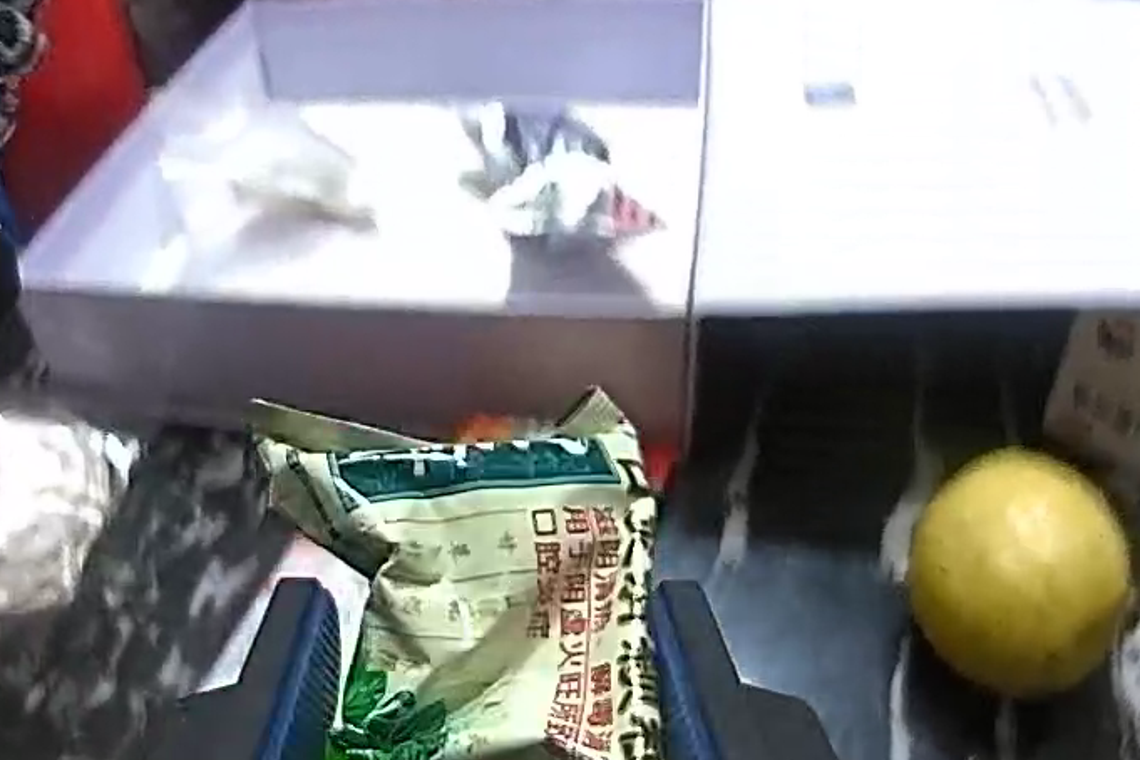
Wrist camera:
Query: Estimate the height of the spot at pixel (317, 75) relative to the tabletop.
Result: 2.1 cm
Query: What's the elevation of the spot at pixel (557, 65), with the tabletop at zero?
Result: 2.4 cm
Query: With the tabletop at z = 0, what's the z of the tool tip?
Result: 12.3 cm
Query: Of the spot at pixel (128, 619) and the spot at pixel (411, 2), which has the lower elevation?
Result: The spot at pixel (128, 619)
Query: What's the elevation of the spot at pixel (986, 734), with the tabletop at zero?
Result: 0.0 cm
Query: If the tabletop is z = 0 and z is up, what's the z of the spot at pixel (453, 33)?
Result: 4.1 cm
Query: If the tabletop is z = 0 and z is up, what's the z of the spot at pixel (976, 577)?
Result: 4.2 cm
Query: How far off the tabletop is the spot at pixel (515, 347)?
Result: 4.4 cm
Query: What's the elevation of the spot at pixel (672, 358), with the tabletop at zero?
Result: 4.3 cm
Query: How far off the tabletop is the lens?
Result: 23.4 cm
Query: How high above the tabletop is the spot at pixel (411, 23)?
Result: 4.6 cm
